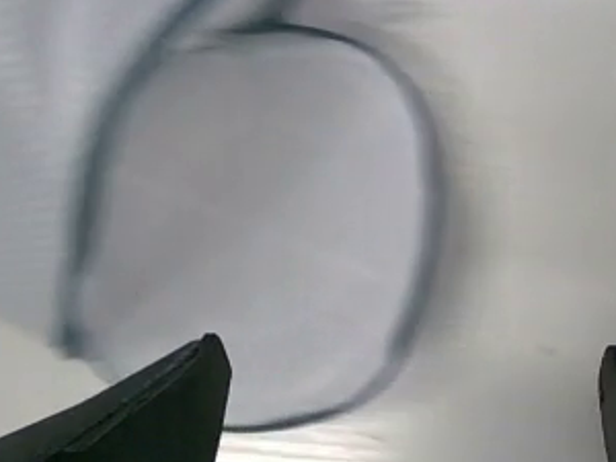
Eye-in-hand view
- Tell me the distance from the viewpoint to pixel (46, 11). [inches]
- Its depth is about 8.5 inches.
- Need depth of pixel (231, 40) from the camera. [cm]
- 34.4 centimeters.
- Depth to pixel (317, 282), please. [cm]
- I'd say 33.2 centimeters.
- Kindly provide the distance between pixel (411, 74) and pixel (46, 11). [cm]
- 15.2 centimeters
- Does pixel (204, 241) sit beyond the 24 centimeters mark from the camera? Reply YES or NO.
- YES.
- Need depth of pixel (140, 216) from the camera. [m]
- The camera is 0.352 meters from pixel (140, 216).
